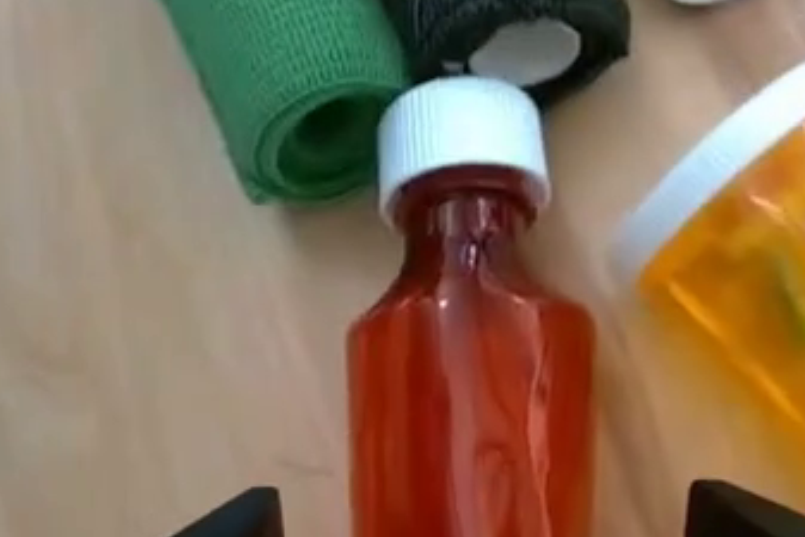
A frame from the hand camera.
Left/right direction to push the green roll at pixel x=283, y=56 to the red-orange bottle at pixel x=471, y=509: right.
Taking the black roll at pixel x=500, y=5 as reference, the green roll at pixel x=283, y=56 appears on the left side in the photo.
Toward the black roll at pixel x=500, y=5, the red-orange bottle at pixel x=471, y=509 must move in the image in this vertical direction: up.
